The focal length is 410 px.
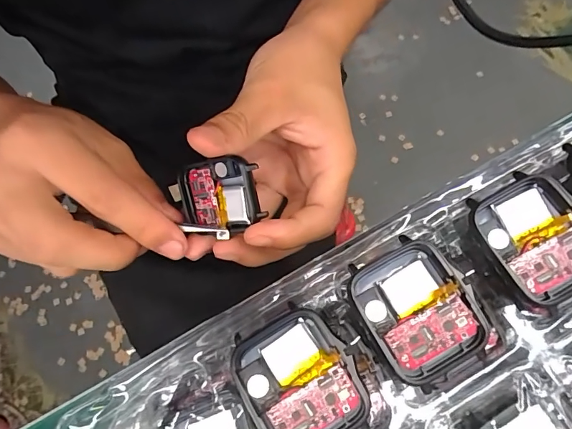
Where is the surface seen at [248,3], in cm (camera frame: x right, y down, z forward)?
(-3.0, -17.0, 32.6)

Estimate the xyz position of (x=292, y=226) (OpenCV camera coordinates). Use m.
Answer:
(0.003, 0.005, 0.189)

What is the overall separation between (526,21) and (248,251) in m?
1.286

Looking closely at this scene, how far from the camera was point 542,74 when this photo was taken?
42.98 inches

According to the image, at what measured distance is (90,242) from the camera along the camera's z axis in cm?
18.0

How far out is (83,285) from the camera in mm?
1043

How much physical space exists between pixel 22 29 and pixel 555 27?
4.144ft

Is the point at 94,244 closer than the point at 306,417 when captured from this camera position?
No

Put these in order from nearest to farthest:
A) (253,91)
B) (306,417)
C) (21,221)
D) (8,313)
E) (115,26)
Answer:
(306,417) < (21,221) < (253,91) < (115,26) < (8,313)

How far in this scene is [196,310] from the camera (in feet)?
1.016

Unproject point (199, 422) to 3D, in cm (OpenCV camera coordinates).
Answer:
(-3.3, 7.8, 15.3)

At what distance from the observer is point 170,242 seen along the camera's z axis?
196mm

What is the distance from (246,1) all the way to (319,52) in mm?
133

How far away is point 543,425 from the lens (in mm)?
141

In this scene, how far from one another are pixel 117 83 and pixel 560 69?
115.7 cm

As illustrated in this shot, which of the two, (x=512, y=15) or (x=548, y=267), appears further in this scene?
(x=512, y=15)

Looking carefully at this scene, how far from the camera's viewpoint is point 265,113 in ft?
0.671

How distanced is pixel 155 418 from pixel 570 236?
16.6 centimetres

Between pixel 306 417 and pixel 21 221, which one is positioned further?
pixel 21 221

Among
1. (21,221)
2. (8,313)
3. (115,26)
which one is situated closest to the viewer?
(21,221)

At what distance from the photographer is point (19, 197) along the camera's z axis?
17.5 cm

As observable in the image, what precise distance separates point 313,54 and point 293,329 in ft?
0.505

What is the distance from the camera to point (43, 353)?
99.5 centimetres
